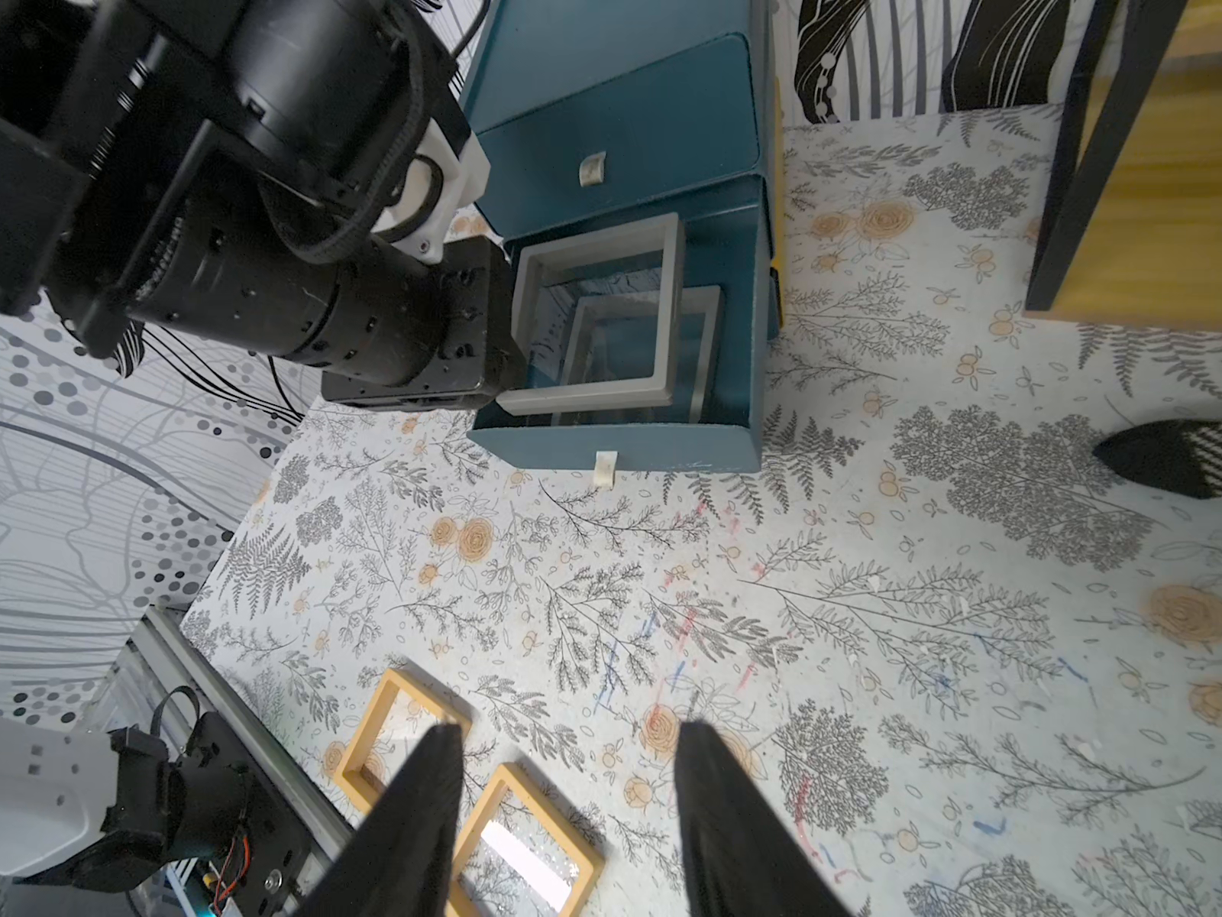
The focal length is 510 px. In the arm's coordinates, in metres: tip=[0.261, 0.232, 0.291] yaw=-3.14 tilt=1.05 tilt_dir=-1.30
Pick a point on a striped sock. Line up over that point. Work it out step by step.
Striped sock: pixel (1168, 447)
Going straight down, the gripper lands at: (764, 773)
Error right in the picture: about 0.234 m
Error up in the picture: about 0.142 m
Picture right, in the arm's axes = (cos(yaw), sin(yaw)) = (cos(-3.14), sin(-3.14)) = (-1.000, -0.002)
Picture up, in the arm's axes = (-sin(yaw), cos(yaw)) = (0.002, -1.000)
Move = error right * picture right + error up * picture up = 0.234 * (-1.000, -0.002) + 0.142 * (0.002, -1.000) = (-0.234, -0.142) m
Goal = tip + move = (0.261, 0.232) + (-0.234, -0.142) = (0.027, 0.090) m
Length of the move = sqrt((-0.234)^2 + (-0.142)^2) = 0.274 m
Lined up already (within 0.02 m)? 0.274 >= 0.02, so no
